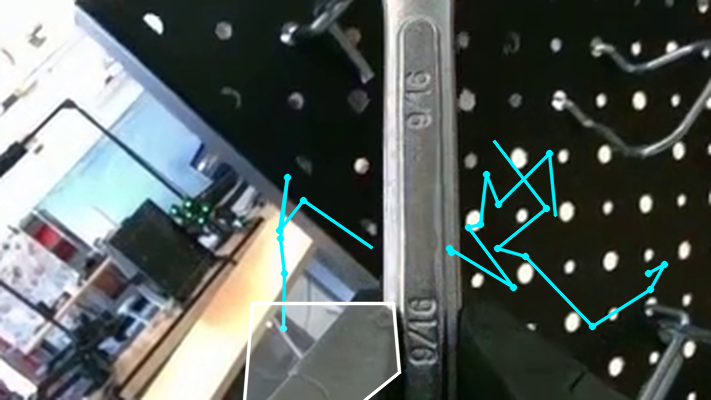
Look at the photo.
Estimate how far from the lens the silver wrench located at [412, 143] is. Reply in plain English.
About 10.8 cm from the camera.

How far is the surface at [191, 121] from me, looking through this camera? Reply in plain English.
I'd estimate 15.3 cm.

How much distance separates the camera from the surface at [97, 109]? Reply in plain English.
The depth is 304.6 cm.

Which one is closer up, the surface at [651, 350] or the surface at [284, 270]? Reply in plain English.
Should be the surface at [651, 350].

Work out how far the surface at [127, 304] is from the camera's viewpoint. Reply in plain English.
It's 295.8 cm away.

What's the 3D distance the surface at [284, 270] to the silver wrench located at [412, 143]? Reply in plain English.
approx 180.0 cm

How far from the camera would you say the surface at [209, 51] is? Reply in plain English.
Estimated at 16.3 cm.

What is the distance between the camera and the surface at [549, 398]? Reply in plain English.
It's roughly 6.9 cm from the lens.

